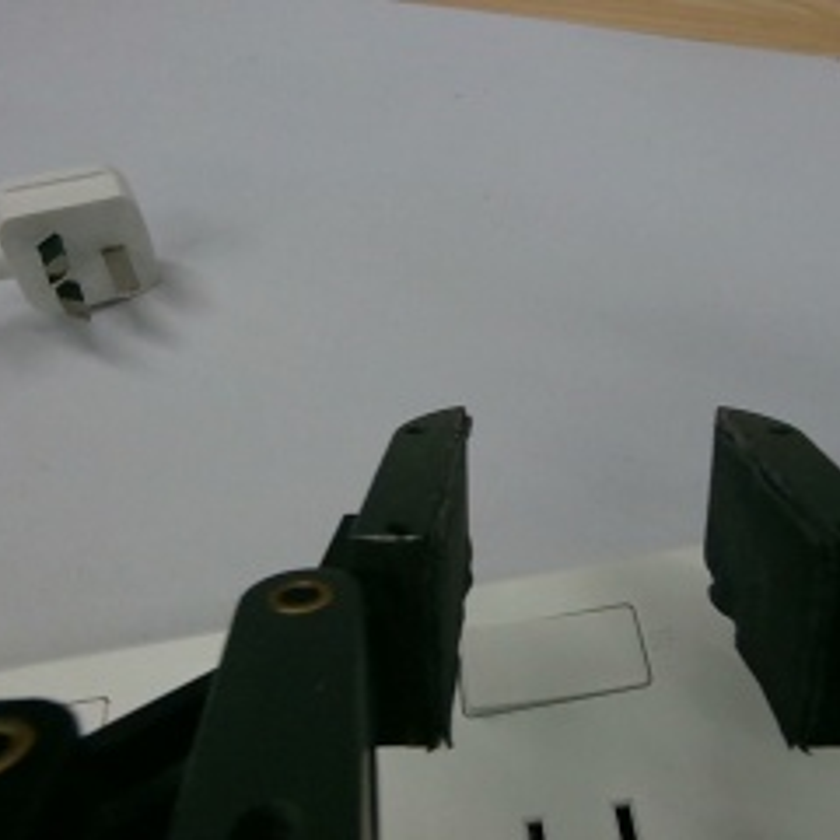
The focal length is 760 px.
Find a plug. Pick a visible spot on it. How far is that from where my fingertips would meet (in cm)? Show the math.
Where the fingertips would meet: at (583, 478), depth ≈ 11.2 cm
Plug: at (68, 218), depth ≈ 20.0 cm
Forward = object depth - fingertip depth = 20.0 - 11.2 = 8.8 cm
Right of the fingertips ≈ -12.9 cm
Down from the fingertips ≈ -6.2 cm
Straight-line distance = √(forward² + right² + down²) = √(8.8² + (-12.9)² + (-6.2)²) = 16.8 cm
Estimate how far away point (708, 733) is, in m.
0.11
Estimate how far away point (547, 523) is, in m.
0.16
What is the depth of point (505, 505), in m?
0.17
